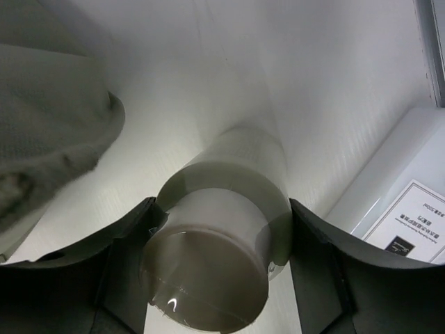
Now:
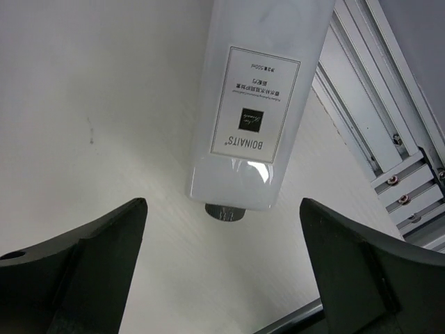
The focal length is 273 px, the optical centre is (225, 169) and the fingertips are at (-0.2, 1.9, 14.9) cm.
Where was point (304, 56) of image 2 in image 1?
out of view
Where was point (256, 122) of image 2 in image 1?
[403, 252]
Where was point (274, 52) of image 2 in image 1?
out of view
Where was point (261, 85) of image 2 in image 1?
[424, 223]
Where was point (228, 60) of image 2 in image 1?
[405, 191]
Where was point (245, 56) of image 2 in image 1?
[422, 195]
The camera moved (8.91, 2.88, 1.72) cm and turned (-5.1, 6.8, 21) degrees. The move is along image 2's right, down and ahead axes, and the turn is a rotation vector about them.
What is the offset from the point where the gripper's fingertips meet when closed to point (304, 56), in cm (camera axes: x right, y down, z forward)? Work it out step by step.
Same point in image 1: out of view, so can't triangulate
Depth: about 17.3 cm
Right of the camera = (x - centre x) * depth / focal length = (304 - 225) * 17.3 / 273 = 5.0 cm
Down from the camera = (y - centre y) * depth / focal length = (56 - 169) * 17.3 / 273 = -7.2 cm
From the fingertips = (right, down, depth) - fingertips = (5.0, -7.2, 17.3) - (-0.2, 1.9, 14.9) = (5.2, -9.1, 2.4) cm
Would the fingertips close on that exact spot? no
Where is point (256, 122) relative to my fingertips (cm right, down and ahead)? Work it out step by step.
Same point in image 1: (403, 252)
Lens distortion: small
Corrected for the turn = (403, 252) rotated by (5.1, -6.8, -21) degrees = (371, 164)
Parallax in x = 371 - 256 = 115 px
Pixels from centre = 371 - 225 = 146 px
Depth = (focal length * move right - pixels from centre * move ahead) / parallax = (273 * 8.91 - 146 * 1.72) / 115 = (2432.43 - 251.12) / 115 = 2181.31 / 115 = 19.0 cm
Right of the camera = (x - centre x) * depth / focal length = (256 - 225) * 19.0 / 273 = 2.2 cm
Down from the camera = (y - centre y) * depth / focal length = (122 - 169) * 19.0 / 273 = -3.3 cm
From the fingertips = (right, down, depth) - fingertips = (2.2, -3.3, 19.0) - (-0.2, 1.9, 14.9) = (2.4, -5.2, 4.1) cm
Would the fingertips close on that exact spot? no
